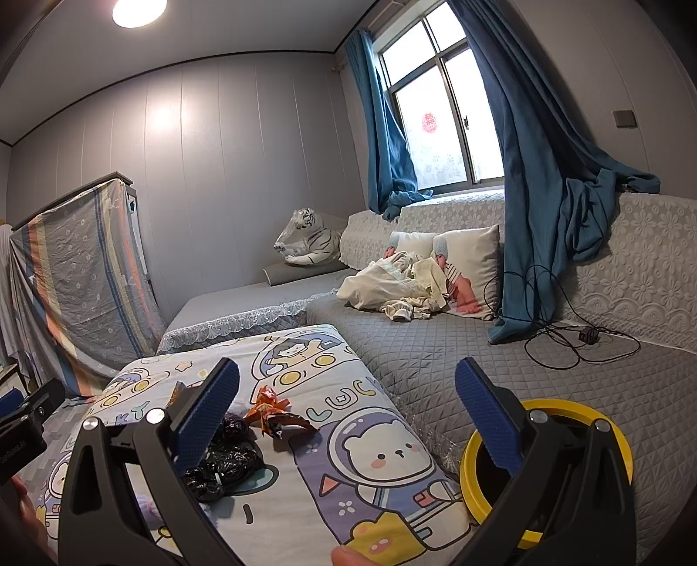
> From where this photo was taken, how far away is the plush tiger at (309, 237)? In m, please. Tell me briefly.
Depth: 2.36 metres.
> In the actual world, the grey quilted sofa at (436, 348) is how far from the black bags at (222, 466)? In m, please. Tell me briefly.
Just about 0.69 metres.
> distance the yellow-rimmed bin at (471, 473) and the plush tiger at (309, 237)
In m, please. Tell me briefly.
roughly 2.27 metres
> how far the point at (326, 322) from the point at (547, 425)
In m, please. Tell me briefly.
I'd say 1.24 metres.
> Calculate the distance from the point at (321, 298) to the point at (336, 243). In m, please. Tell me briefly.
Close to 0.99 metres.
